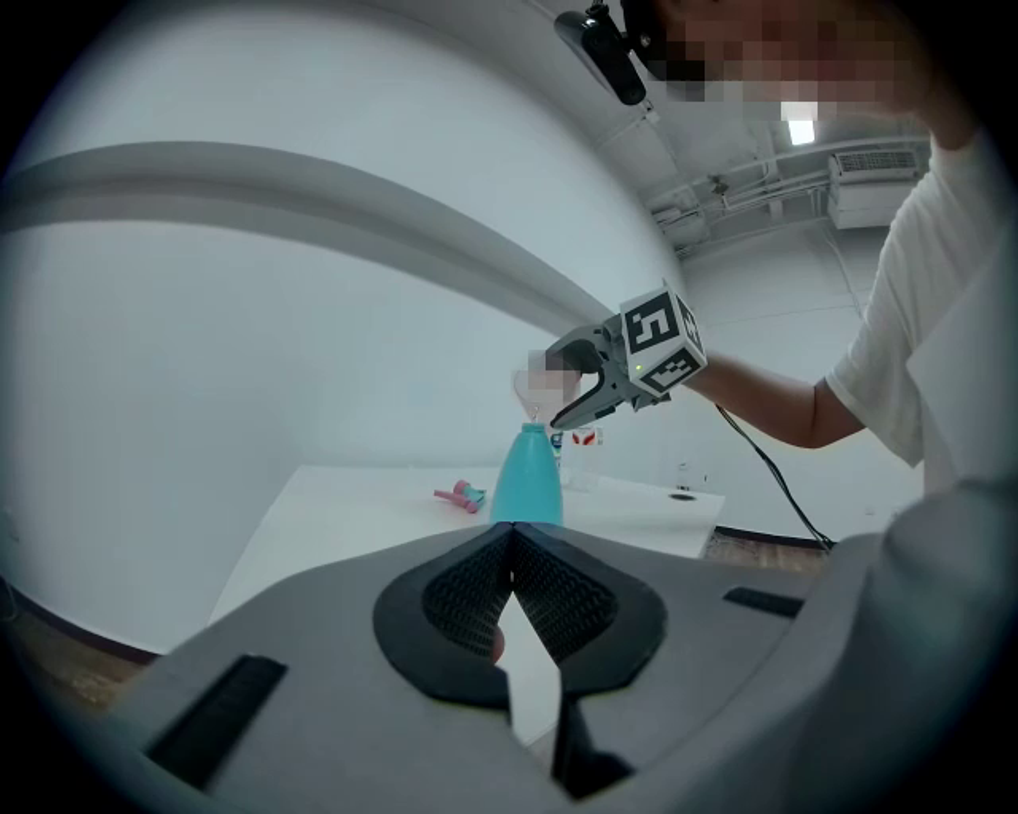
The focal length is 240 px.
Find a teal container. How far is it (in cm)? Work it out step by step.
Position in the image: (528, 493)
Edge pixels: (500, 473), (557, 473)
Size in pixels = 557 - 500 = 57 px
Actual size: about 6.0 cm
Depth = focal length * actual size / size in pixels = 240 * 6.0 / 57 = 25.3 cm
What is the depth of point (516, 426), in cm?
89.1
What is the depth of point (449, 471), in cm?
63.1
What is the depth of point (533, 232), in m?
0.765
